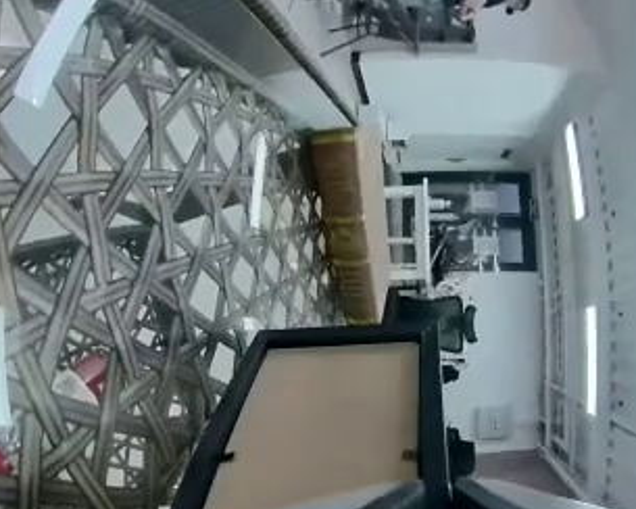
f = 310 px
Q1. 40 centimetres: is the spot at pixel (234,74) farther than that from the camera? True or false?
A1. False

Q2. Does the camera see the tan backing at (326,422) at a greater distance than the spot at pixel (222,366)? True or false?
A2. False

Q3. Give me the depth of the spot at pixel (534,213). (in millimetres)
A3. Maybe 4166 millimetres.

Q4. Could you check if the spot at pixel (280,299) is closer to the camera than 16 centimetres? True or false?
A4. False

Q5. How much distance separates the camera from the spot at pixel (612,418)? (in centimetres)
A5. Estimated at 217 centimetres.

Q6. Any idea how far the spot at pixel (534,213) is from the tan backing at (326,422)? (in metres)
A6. They're about 5.25 metres apart.

